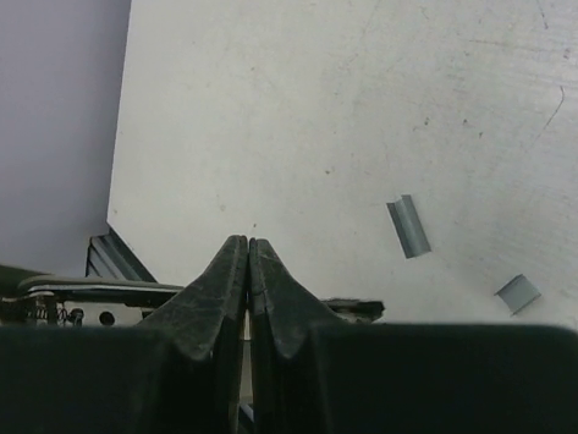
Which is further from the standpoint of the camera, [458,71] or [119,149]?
[119,149]

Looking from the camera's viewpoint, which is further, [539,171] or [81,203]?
[81,203]

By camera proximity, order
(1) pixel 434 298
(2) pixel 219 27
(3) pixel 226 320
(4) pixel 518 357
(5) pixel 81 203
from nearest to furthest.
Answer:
1. (4) pixel 518 357
2. (3) pixel 226 320
3. (1) pixel 434 298
4. (2) pixel 219 27
5. (5) pixel 81 203

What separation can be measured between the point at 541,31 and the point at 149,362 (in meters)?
0.255

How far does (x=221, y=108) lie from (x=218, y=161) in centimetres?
5.1

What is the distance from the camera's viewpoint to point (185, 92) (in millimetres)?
495

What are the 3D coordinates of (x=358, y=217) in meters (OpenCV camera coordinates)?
(0.046, 0.000, 0.323)

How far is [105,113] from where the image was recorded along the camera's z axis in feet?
2.243

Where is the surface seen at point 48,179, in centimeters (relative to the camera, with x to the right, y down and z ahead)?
(-34.9, -5.5, 67.1)

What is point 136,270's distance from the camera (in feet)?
2.027

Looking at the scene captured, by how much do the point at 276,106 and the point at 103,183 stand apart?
44.2cm

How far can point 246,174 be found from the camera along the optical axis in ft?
1.372

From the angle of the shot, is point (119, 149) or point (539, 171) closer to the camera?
point (539, 171)

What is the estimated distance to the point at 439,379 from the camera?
0.032 meters

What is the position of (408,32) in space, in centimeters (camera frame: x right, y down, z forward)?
(7.1, -11.0, 28.4)

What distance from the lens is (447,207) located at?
273 mm

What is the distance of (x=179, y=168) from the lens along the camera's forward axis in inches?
20.16

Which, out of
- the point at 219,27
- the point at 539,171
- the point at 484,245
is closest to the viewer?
the point at 539,171

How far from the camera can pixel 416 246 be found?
28.9 cm

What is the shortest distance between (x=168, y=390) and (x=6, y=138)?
70.0cm

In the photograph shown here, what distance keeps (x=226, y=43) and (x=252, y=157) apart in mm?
113

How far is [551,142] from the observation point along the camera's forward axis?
0.230 m

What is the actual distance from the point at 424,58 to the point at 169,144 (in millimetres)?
328
